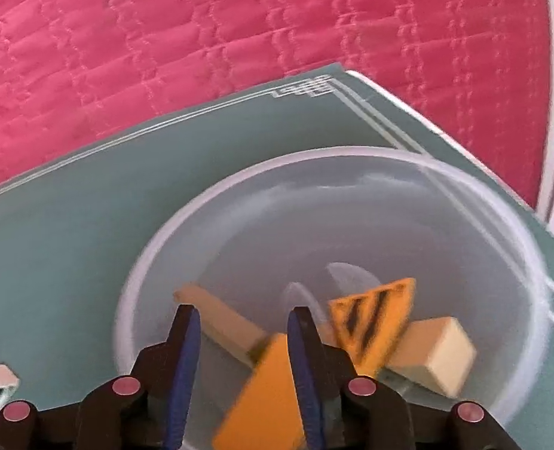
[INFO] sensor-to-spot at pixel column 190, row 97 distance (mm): 494
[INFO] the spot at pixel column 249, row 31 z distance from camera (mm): 458
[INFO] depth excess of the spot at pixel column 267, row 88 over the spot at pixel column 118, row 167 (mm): 85
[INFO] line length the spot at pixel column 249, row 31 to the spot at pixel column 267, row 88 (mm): 87
